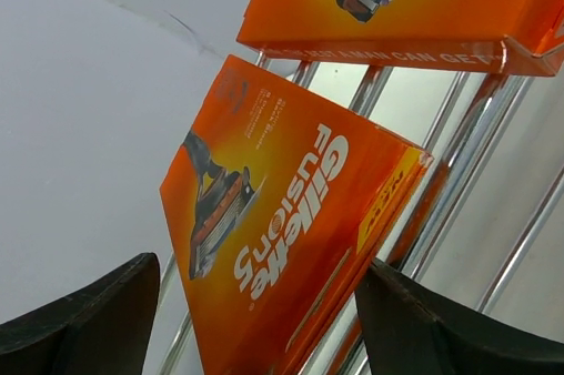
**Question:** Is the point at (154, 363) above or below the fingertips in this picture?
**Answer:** Below.

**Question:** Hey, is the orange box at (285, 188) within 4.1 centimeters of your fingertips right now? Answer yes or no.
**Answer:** Yes.

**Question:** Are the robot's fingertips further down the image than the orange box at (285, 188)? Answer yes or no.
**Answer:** Yes.

